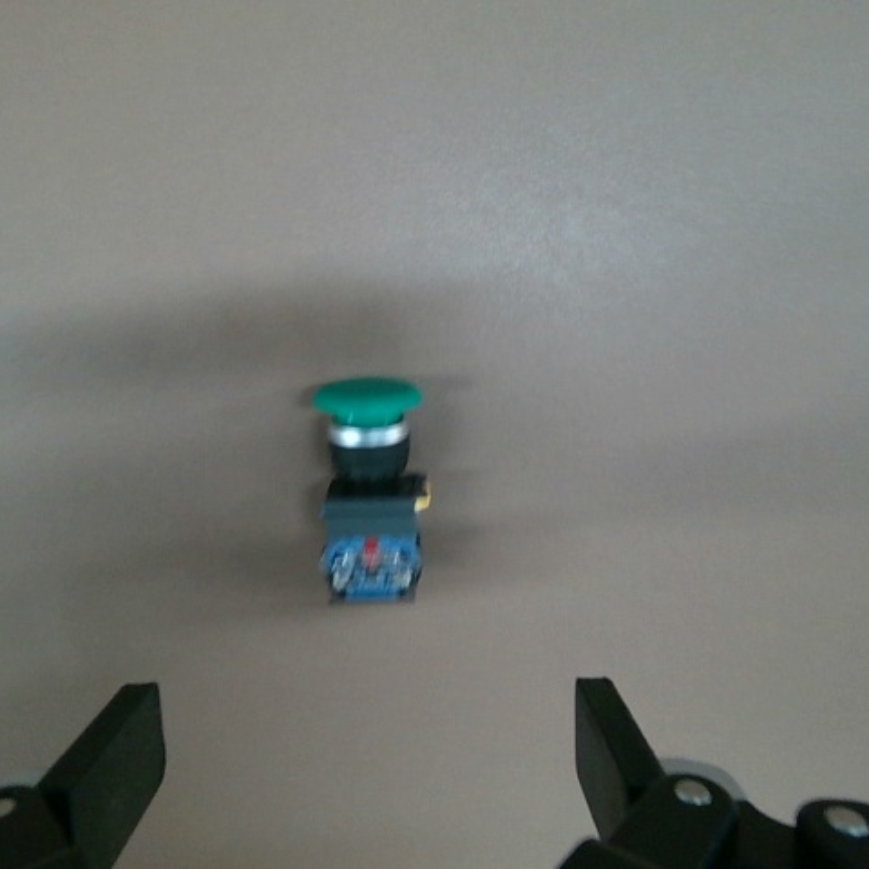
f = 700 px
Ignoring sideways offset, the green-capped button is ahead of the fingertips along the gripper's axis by 0.09 m.
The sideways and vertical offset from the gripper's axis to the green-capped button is 0.00 m to the left and 0.06 m up.
